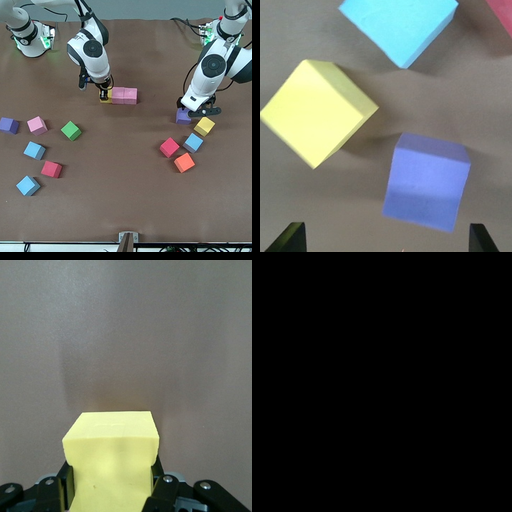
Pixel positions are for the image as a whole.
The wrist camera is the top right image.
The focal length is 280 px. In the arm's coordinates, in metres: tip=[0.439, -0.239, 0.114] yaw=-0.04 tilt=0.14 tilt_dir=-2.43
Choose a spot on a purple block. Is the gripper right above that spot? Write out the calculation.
Purple block: pixel (427, 181)
Spot straight below the gripper: (399, 198)
Error right in the picture ≈ 0.021 m
Error up in the picture ≈ 0.015 m
Picture right, in the arm's axes = (cos(yaw), sin(yaw)) = (cos(-0.04), sin(-0.04)) = (0.999, -0.040)
Picture up, in the arm's axes = (-sin(yaw), cos(yaw)) = (0.040, 0.999)
Move = error right × picture right + error up × picture up = 0.021 × (0.999, -0.040) + 0.015 × (0.040, 0.999) = (0.022, 0.014) m
New position = tip + move = (0.439, -0.239) + (0.022, 0.014) = (0.461, -0.225) m
Length of the move = √(0.022² + 0.014²) = 0.026 m
Lined up (within 0.02 m)? 0.026 ≥ 0.02, so no
